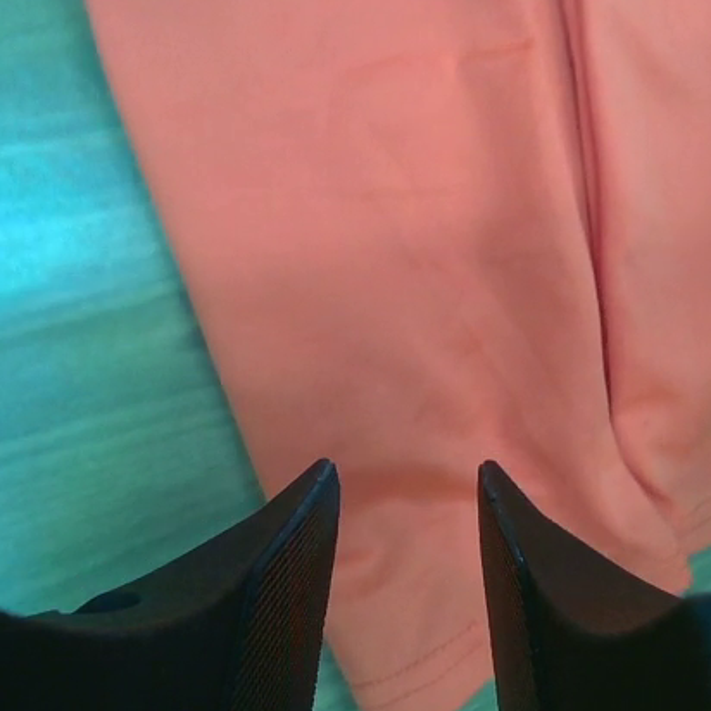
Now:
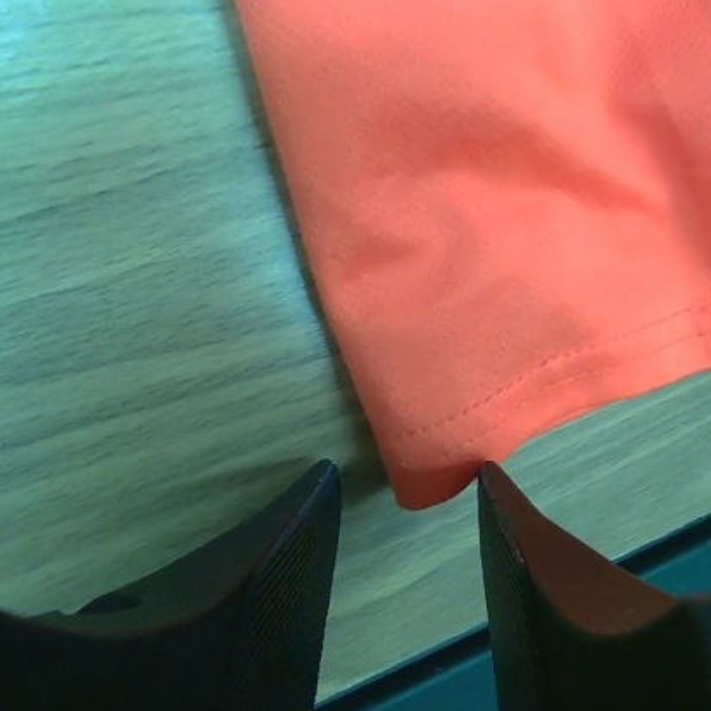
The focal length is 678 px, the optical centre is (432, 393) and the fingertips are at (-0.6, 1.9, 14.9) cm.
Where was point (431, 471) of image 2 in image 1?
[388, 709]
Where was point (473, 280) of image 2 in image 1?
[408, 571]
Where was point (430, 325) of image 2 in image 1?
[382, 603]
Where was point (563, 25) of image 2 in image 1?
[461, 401]
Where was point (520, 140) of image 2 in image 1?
[433, 475]
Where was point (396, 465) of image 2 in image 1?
[366, 704]
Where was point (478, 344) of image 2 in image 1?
[418, 615]
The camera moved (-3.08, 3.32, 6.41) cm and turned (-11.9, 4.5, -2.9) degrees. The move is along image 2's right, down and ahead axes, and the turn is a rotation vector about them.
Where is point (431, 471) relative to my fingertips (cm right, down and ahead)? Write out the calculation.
Match in image 1: (388, 709)
Lens distortion: small
Without the rotation = (388, 709) rotated by (11.9, -4.5, 2.9) degrees = (327, 549)
Parallax in x = 327 - 431 = -104 px
Pixels from centre = 327 - 432 = -105 px
Depth = (focal length * move right - pixels from centre * move ahead) / parallax = (678 * (-3.08) - (-105) * 6.41) / (-104) = (-2088.24 - (-673.05)) / (-104) = -1415.19 / (-104) = 13.6 cm
Right of the camera = (x - centre x) * depth / focal length = (431 - 432) * 13.6 / 678 = 0.0 cm
Down from the camera = (y - centre y) * depth / focal length = (471 - 393) * 13.6 / 678 = 1.6 cm
Offset = (right, down, depth) - fingertips = (0.0, 1.6, 13.6) - (-0.6, 1.9, 14.9) = (0.6, -0.3, -1.3) cm
If I closed now, would that point be between the fingertips? maybe
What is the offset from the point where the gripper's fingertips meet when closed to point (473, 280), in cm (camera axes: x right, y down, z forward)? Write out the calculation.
Match in image 1: (408, 571)
Lens distortion: small
Without the rotation = (408, 571) rotated by (11.9, -4.5, 2.9) degrees = (351, 424)
Parallax in y = 424 - 280 = 144 px
Pixels from centre = 424 - 393 = 31 px
Depth = (focal length * move down - pixels from centre * move ahead) / parallax = (678 * 3.32 - 31 * 6.41) / 144 = (2250.96 - 198.71) / 144 = 2052.25 / 144 = 14.3 cm
Right of the camera = (x - centre x) * depth / focal length = (473 - 432) * 14.3 / 678 = 0.9 cm
Down from the camera = (y - centre y) * depth / focal length = (280 - 393) * 14.3 / 678 = -2.4 cm
Offset = (right, down, depth) - fingertips = (0.9, -2.4, 14.3) - (-0.6, 1.9, 14.9) = (1.5, -4.3, -0.6) cm
If I closed now, would that point be between the fingertips? no
